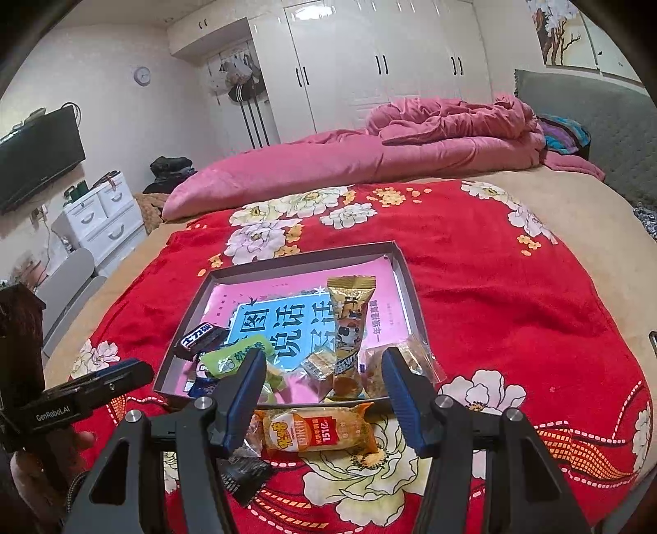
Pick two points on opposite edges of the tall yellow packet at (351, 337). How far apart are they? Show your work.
Physical span: about 10.5 cm
Edge pixels: (351, 276), (351, 399)
Apparent span = 399 - 276 = 123 px
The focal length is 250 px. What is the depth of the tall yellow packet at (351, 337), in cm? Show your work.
Distance from the camera = focal length * physical span / apparent span = 250 * 10.5 / 123 = 21.3 cm
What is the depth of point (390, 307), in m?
0.294
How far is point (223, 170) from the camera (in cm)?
72.4
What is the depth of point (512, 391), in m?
0.170
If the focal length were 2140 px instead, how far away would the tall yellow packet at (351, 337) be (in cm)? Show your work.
Distance from the camera = focal length * physical span / apparent span = 2140 * 10.5 / 123 = 182.7 cm
